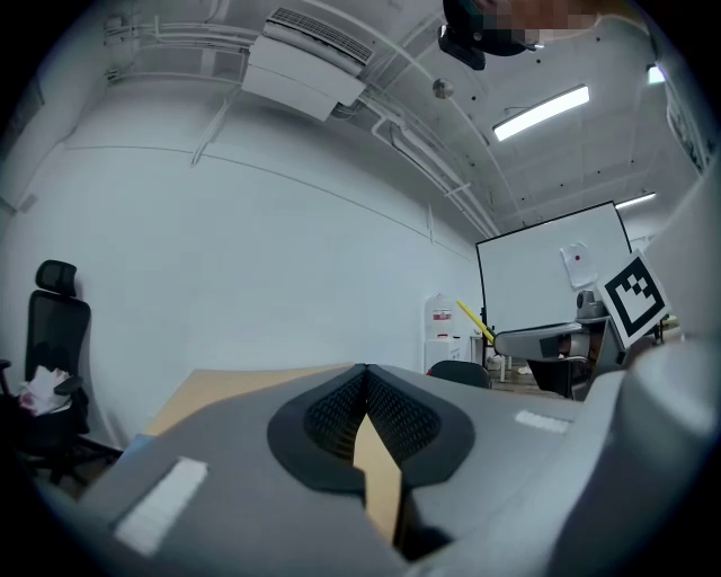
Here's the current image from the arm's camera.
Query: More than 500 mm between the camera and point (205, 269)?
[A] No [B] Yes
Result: [B]
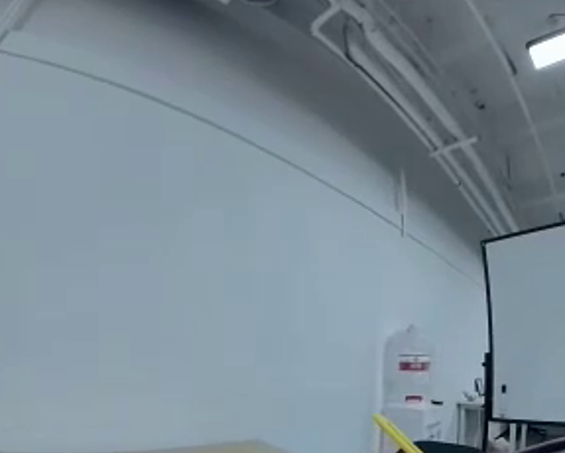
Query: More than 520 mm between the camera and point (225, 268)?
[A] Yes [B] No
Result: [A]
